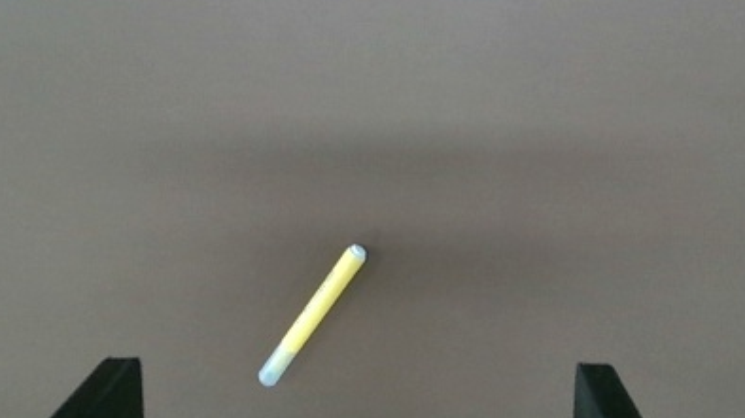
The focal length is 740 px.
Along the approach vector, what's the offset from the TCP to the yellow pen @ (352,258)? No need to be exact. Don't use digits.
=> three hundred seventy-five millimetres
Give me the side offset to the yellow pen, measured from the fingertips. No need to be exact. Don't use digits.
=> thirty-one millimetres left
